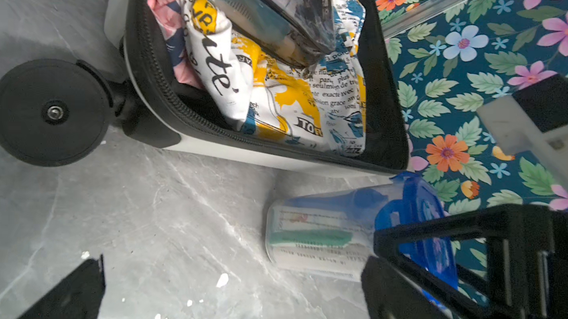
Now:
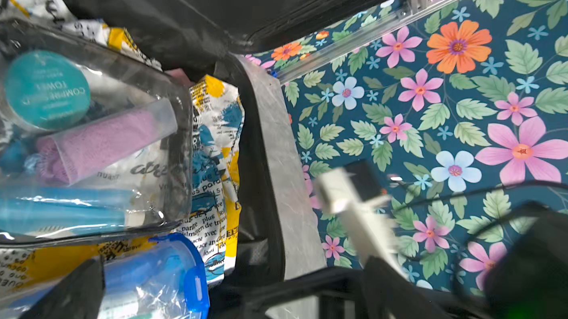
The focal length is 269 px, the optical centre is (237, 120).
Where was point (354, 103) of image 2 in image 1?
[474, 54]
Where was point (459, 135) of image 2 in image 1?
out of view
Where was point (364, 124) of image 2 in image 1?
[486, 76]
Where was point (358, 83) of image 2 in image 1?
[480, 32]
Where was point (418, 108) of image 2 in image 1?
[567, 52]
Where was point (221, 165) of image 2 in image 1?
[347, 42]
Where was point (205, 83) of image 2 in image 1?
out of view
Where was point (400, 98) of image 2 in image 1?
[541, 42]
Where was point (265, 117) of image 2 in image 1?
hidden
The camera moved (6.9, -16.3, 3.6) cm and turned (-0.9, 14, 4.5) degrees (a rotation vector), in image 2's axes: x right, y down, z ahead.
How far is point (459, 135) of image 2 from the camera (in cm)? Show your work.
Same point in image 1: out of view, so can't triangulate
Depth by eye ≈ 62.2 cm
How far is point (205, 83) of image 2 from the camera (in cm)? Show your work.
Same point in image 1: out of view, so can't triangulate
Depth by eye ≈ 37.0 cm
